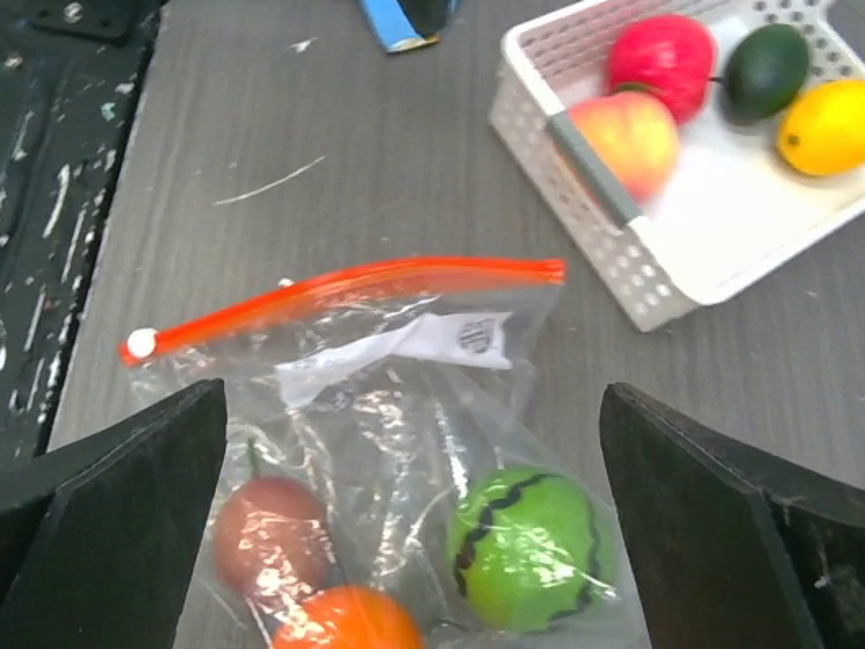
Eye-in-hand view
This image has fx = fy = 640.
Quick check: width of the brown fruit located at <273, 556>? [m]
~0.058 m

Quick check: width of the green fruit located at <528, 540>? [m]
~0.078 m

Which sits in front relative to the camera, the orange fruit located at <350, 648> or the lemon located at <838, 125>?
the orange fruit

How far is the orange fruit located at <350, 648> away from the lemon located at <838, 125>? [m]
~0.467 m

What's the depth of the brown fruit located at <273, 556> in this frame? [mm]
~301 mm

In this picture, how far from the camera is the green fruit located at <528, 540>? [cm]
~29.8 cm

